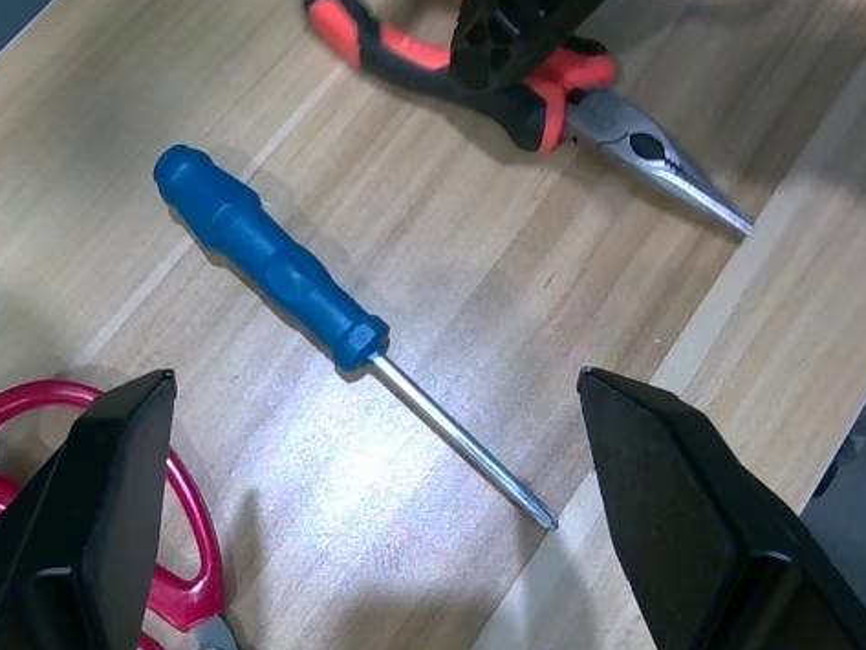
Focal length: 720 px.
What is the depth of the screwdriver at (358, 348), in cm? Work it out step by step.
Actual size ≈ 14.5 cm
Edges: (164, 154), (516, 506)
Apparent size = √((516 − 164)² + (506 − 154)²) = 498 px
Depth = focal length × actual size / apparent size = 720 × 14.5 / 498 = 21.0 cm
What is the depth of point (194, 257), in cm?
22.6
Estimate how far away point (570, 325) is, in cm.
21.6
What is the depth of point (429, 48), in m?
0.227
